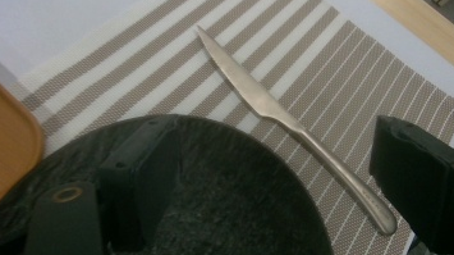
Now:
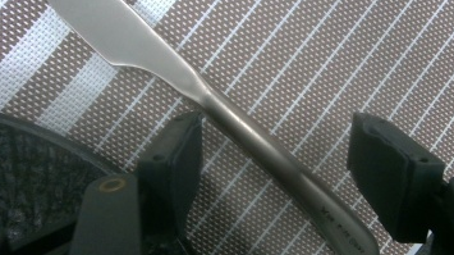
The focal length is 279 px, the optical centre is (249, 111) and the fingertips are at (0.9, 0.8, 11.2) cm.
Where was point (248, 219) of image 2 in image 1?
[321, 204]
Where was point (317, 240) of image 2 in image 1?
[362, 215]
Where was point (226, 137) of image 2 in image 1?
[310, 154]
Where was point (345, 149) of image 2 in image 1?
[369, 159]
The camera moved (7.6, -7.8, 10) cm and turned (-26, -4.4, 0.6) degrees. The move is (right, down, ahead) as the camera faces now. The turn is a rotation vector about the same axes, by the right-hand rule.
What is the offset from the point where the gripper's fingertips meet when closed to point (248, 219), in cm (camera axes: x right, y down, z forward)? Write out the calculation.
Match in image 1: (321, 204)
Lens distortion: small
Corrected for the turn = (321, 204) rotated by (26, 4.4, -0.6) degrees = (341, 74)
Parallax in y = 74 - 219 = -145 px
Pixels from centre = 74 - 111 = -37 px
Depth = (focal length * move down - pixels from centre * move ahead) / parallax = (279 * (-7.8) - (-37) * 10) / (-145) = (-2176.2 - (-370)) / (-145) = -1806.2 / (-145) = 12.5 cm
Right of the camera = (x - centre x) * depth / focal length = (248 - 249) * 12.5 / 279 = 0.0 cm
Down from the camera = (y - centre y) * depth / focal length = (219 - 111) * 12.5 / 279 = 4.8 cm
From the fingertips = (right, down, depth) - fingertips = (0.0, 4.8, 12.5) - (0.9, 0.8, 11.2) = (-0.9, 4.0, 1.3) cm
Between the fingers? no
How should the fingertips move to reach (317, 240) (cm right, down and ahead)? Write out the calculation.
Match in image 1: (362, 215)
Lens distortion: small
Corrected for the turn = (362, 215) rotated by (26, 4.4, -0.6) degrees = (381, 84)
Parallax in y = 84 - 240 = -156 px
Pixels from centre = 84 - 111 = -27 px
Depth = (focal length * move down - pixels from centre * move ahead) / parallax = (279 * (-7.8) - (-27) * 10) / (-156) = (-2176.2 - (-270)) / (-156) = -1906.2 / (-156) = 12.2 cm
Right of the camera = (x - centre x) * depth / focal length = (317 - 249) * 12.2 / 279 = 3.0 cm
Down from the camera = (y - centre y) * depth / focal length = (240 - 111) * 12.2 / 279 = 5.6 cm
From the fingertips = (right, down, depth) - fingertips = (3.0, 5.6, 12.2) - (0.9, 0.8, 11.2) = (2.1, 4.8, 1.0) cm
Between the fingers? no
